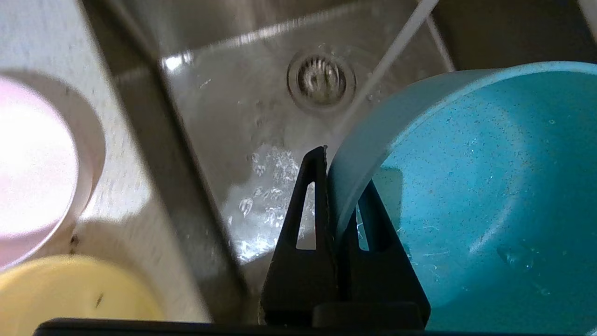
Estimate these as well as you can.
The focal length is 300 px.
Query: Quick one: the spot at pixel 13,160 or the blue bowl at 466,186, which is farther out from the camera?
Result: the spot at pixel 13,160
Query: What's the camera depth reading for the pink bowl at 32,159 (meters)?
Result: 0.232 metres
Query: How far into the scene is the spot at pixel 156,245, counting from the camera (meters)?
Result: 0.226 metres
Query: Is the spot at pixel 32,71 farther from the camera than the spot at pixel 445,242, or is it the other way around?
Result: the spot at pixel 32,71
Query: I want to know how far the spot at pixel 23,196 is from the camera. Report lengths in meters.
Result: 0.227 metres
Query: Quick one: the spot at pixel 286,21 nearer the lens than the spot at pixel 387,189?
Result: no
